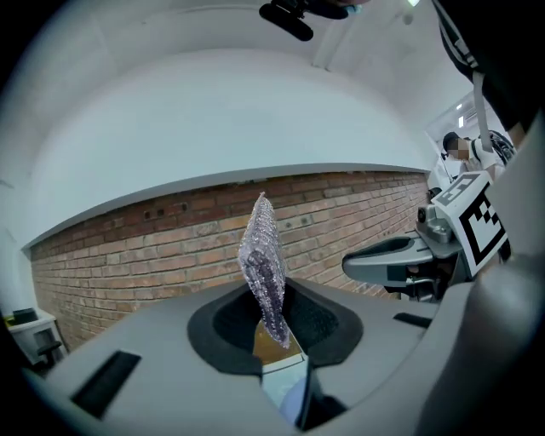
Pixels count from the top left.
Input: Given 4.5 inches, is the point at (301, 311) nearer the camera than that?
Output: Yes.
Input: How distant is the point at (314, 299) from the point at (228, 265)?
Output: ~20.0 inches.
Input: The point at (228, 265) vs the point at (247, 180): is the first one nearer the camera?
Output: Yes.
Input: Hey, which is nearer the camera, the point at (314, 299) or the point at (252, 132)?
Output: The point at (314, 299).
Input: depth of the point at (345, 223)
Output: ~26.4 inches.
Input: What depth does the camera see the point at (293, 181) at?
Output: ~26.0 inches.
